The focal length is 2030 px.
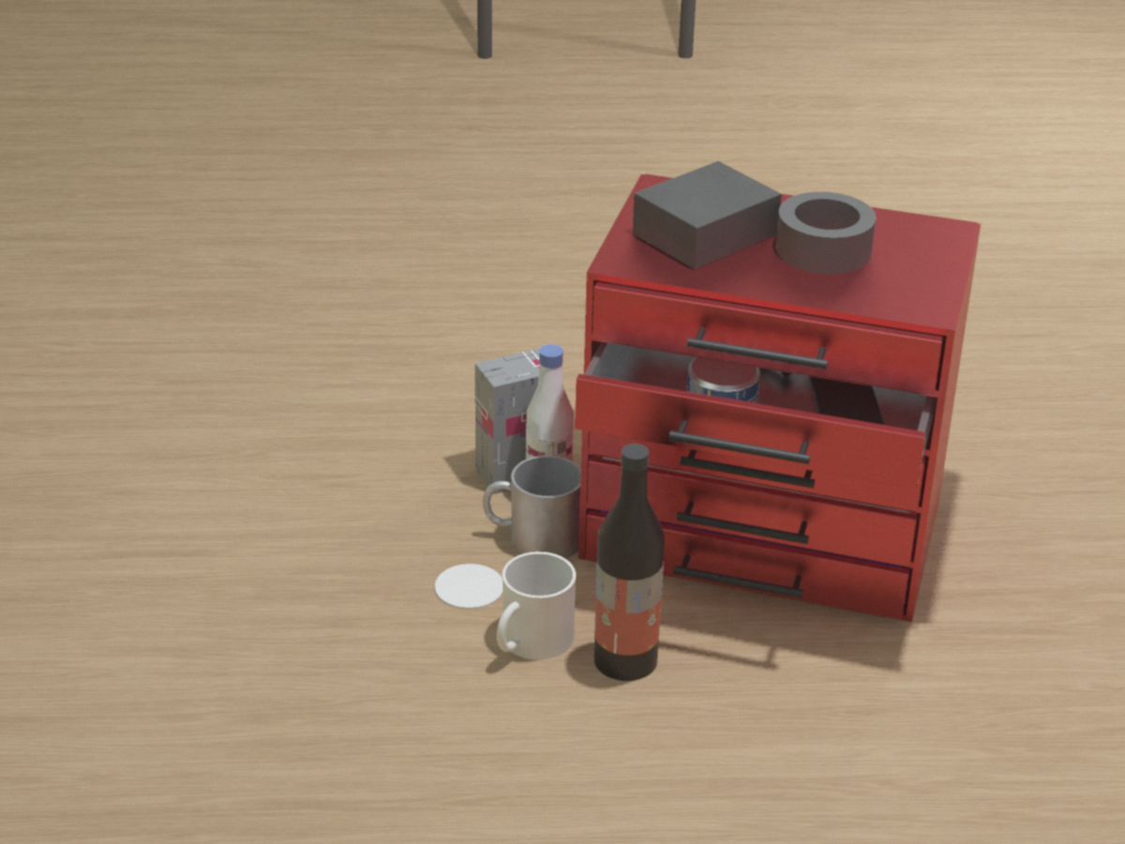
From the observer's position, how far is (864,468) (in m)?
2.27

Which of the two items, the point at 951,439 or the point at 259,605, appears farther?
the point at 951,439

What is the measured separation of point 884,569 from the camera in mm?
2431

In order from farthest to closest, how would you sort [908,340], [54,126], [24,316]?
[54,126] > [24,316] > [908,340]

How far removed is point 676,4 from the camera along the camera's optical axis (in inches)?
159.90

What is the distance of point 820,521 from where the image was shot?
95.15 inches

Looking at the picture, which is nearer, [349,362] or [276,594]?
[276,594]

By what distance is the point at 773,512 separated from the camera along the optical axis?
7.967ft

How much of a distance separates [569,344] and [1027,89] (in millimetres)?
1250

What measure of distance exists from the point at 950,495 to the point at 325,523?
82.3 cm

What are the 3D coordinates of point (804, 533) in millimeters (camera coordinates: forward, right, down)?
(2409, 287, 132)

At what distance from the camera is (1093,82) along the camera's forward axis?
3786mm

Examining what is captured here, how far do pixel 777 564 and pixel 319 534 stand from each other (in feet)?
1.93

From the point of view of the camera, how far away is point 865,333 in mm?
2261

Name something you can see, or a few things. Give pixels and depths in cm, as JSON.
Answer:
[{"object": "mug", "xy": [542, 505], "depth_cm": 251.1}, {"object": "coaster", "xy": [469, 586], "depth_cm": 251.0}]

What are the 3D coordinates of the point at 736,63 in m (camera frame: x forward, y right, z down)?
(3.830, 0.328, -0.676)

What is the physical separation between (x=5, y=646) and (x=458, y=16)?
1961 mm

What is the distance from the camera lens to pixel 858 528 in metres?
2.41
